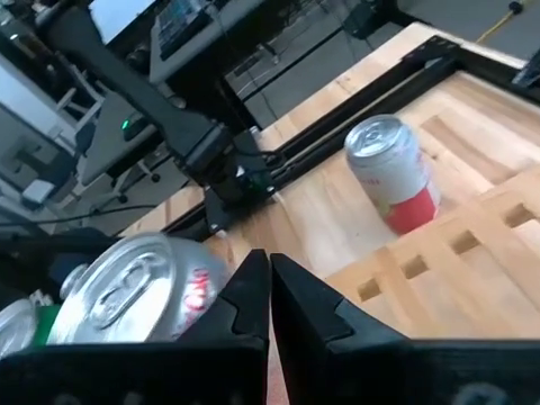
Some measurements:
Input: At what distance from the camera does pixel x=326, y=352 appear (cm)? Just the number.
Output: 5.8
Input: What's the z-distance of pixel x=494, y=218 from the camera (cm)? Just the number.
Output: 19.3
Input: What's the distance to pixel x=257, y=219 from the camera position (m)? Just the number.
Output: 0.554
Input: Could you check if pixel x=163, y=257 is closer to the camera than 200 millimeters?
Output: Yes
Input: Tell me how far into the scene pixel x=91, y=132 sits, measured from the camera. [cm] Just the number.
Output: 253.0
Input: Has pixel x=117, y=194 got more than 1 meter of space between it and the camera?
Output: Yes
